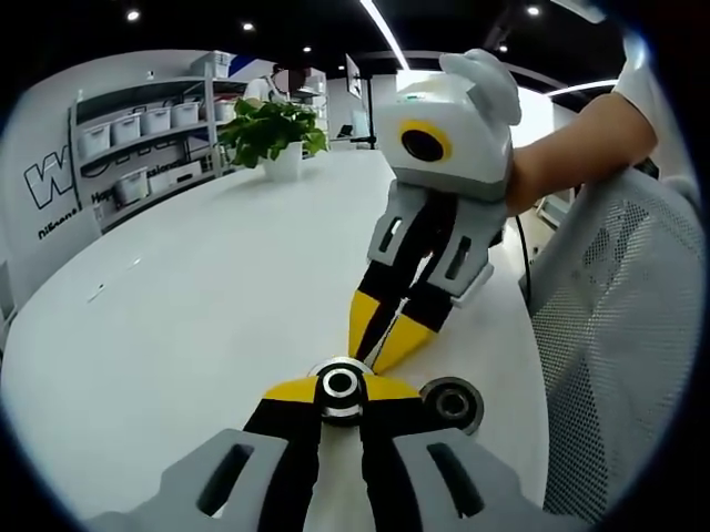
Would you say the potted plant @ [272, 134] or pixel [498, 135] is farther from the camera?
The potted plant @ [272, 134]

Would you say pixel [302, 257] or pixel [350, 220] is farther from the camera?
Pixel [350, 220]

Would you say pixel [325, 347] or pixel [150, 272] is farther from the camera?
Pixel [150, 272]

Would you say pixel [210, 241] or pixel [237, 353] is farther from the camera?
Pixel [210, 241]

